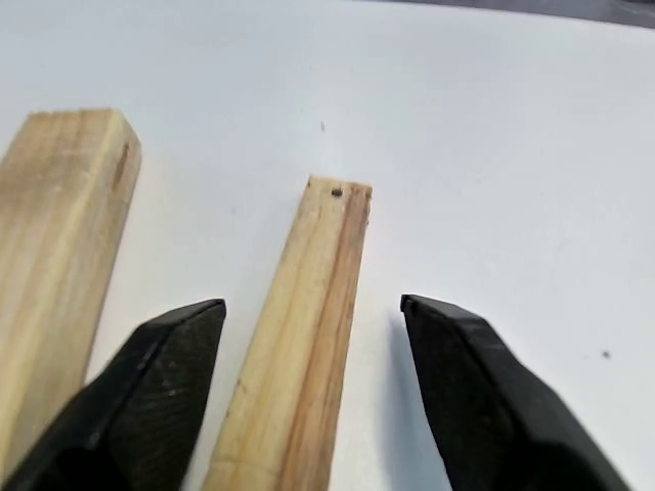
The thin crossbar @ (306, 337) has a depth from the camera of 9 cm.
Of point (326, 208) and point (287, 357), nearest the camera position is point (287, 357).
The estimated depth of point (265, 353) from the camera is 8 cm.
The estimated depth of point (56, 260) from the camera is 9 cm.
A straight line from point (219, 461) to point (265, 353) would be 3 cm long.
